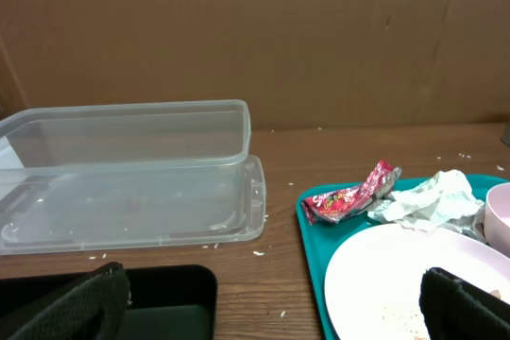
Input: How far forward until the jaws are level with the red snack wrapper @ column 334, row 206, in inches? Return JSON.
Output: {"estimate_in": 9.4}
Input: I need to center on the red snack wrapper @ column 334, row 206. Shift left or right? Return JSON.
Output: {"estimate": "right"}
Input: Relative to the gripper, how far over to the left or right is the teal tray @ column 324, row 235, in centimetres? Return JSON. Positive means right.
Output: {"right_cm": 5.5}
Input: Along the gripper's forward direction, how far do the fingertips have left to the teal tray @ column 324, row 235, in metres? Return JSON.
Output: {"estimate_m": 0.209}
